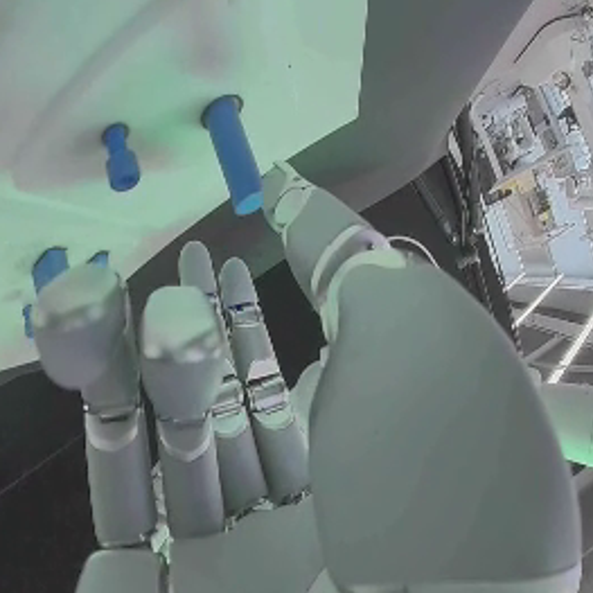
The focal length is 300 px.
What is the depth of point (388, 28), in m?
0.138
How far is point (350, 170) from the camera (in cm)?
34.2
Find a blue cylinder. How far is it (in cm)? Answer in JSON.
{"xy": [222, 118], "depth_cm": 12.1}
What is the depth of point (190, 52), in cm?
9.0
